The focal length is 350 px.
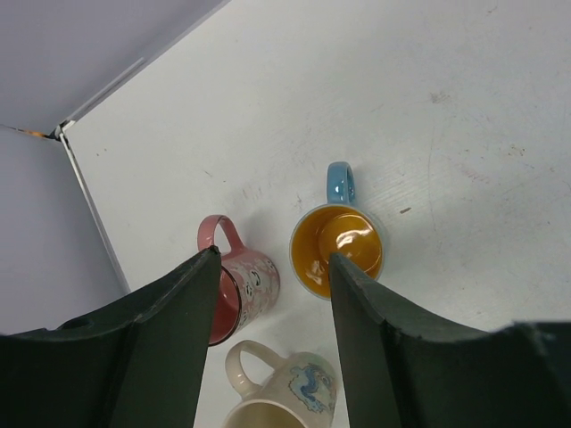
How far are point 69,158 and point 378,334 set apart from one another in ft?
2.029

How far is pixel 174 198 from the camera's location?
19.20 inches

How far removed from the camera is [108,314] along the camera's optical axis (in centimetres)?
8.1

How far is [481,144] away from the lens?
0.370m

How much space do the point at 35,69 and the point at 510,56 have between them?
1.851 feet

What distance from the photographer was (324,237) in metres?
0.337

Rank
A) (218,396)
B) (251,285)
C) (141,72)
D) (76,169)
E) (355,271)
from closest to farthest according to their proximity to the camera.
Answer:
1. (355,271)
2. (251,285)
3. (218,396)
4. (141,72)
5. (76,169)

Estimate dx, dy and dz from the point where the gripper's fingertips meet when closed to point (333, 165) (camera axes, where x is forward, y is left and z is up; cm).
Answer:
(17.9, -5.1, 6.6)

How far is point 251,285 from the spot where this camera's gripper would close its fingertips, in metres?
0.214

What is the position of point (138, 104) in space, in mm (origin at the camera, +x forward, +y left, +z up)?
(508, 211, 165)

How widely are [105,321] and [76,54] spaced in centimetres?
50.5

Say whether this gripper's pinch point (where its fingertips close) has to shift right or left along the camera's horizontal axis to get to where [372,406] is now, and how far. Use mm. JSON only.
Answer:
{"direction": "right", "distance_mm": 24}

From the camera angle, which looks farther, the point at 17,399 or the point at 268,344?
the point at 268,344

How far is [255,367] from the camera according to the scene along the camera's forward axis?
0.447m

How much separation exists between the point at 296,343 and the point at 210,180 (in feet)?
0.781

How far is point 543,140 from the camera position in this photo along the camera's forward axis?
35.3 cm

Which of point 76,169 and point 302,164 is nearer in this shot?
point 302,164

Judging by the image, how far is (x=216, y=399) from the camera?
0.465 metres

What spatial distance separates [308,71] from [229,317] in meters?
0.303

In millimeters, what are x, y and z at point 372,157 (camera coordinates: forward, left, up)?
(406, -103, 70)

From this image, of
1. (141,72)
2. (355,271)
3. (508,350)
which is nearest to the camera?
(508,350)

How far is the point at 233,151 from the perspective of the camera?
46.1 cm

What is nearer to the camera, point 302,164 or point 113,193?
point 302,164

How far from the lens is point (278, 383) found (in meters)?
0.333

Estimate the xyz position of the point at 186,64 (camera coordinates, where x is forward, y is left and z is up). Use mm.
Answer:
(484, 134, 213)

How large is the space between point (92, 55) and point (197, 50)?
14.1 centimetres

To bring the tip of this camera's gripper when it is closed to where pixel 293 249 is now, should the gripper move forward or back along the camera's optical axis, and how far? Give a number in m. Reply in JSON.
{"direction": "forward", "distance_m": 0.167}
